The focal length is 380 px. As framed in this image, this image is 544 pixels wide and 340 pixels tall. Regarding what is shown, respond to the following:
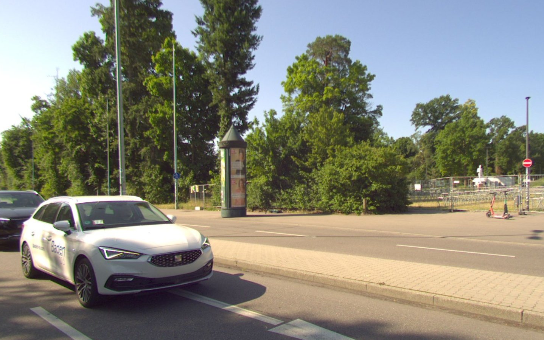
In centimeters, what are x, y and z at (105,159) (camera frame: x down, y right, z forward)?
(-137, -2188, 5088)

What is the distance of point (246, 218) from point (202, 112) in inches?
821

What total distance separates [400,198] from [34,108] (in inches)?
2608

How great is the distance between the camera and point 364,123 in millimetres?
47275

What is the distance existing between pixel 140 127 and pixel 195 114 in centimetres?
679

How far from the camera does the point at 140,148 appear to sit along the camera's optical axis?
42067mm

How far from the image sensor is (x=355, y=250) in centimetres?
970

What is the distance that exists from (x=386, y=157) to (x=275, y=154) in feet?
25.4

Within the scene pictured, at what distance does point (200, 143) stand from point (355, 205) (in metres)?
21.5

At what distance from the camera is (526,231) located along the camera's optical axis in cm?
1332

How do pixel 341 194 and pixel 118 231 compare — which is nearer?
pixel 118 231

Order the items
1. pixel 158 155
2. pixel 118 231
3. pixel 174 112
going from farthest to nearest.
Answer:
pixel 158 155
pixel 174 112
pixel 118 231

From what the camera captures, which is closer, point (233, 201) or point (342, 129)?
point (233, 201)

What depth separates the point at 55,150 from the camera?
5601cm

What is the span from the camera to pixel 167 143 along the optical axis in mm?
37351

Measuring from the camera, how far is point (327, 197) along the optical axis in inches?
905

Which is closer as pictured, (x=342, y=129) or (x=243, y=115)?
(x=342, y=129)

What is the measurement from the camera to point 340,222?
17.8 metres

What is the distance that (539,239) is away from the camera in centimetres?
1157

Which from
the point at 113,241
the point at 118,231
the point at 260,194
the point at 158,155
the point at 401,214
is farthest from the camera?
the point at 158,155

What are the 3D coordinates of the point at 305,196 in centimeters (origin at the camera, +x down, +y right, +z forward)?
(166, 220, 2450)

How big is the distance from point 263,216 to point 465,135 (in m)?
62.5

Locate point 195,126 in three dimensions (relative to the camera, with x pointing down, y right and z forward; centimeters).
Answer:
(-446, -799, 4030)
